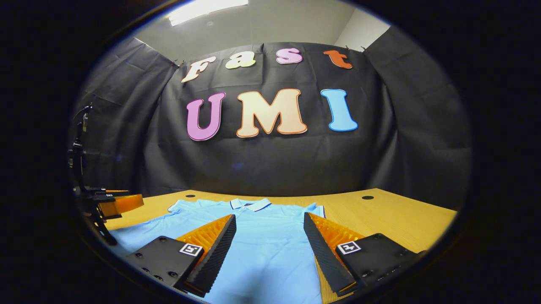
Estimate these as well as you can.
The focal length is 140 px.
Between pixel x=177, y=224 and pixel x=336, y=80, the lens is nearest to pixel x=177, y=224.
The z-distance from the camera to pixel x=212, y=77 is 716mm.
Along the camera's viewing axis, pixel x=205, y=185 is 731mm out.
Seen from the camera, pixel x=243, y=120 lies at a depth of 684mm.
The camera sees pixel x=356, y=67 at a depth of 649mm.
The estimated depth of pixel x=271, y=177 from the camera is 683mm.
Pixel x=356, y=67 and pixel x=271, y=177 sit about 1101mm from each other.
